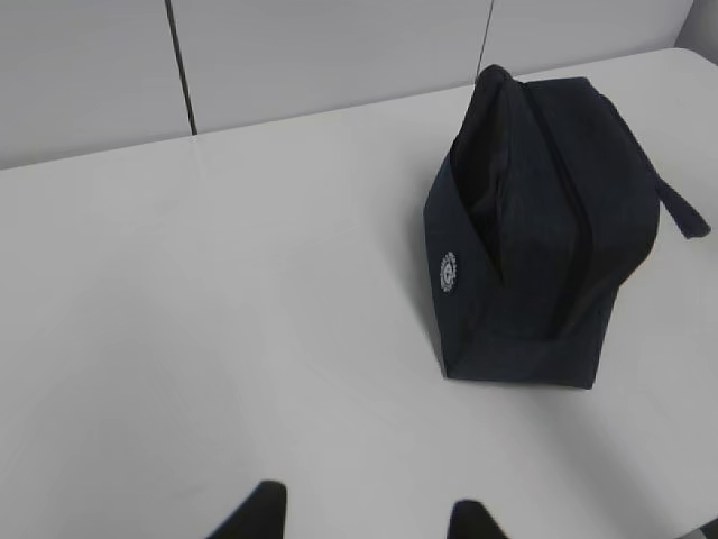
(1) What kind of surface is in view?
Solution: A plain white tabletop
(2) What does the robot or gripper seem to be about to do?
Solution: Possibly handle a fabric bag
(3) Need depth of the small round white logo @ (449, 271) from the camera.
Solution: Approx. 41.6 cm
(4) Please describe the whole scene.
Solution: A black fabric bag with a small round white emblem stands toward the right side of a mostly empty white table. Behind the table is a pale panel or wall with dark vertical lines. Two dark gripper tips show at the bottom edge of the view.
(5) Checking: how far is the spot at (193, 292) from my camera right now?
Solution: Approx. 47.0 cm
